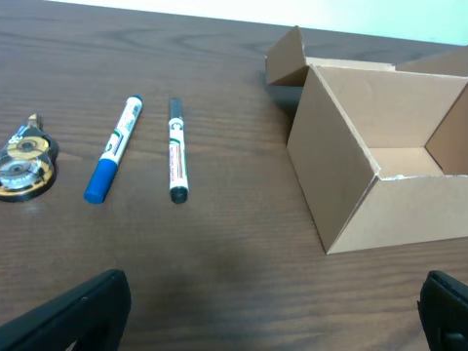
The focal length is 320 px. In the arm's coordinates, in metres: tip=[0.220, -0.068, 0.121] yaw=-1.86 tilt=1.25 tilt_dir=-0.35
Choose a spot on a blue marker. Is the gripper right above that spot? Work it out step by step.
Blue marker: at (114, 146)
Where the gripper would land: below the picture
Error right in the picture ≈ -0.120 m
Error up in the picture ≈ 0.173 m
Picture right, in the arm's axes = (cos(yaw), sin(yaw)) = (cos(-1.86), sin(-1.86)) = (-0.285, -0.958)
Picture up, in the arm's axes = (-sin(yaw), cos(yaw)) = (0.958, -0.285)
Move = error right * picture right + error up * picture up = -0.120 * (-0.285, -0.958) + 0.173 * (0.958, -0.285) = (0.200, 0.066) m
Goal = tip + move = (0.220, -0.068) + (0.200, 0.066) = (0.420, -0.002) m
Length of the move = sqrt(0.200^2 + 0.066^2) = 0.211 m
Lined up (within 0.02 m)? 0.211 >= 0.02, so no
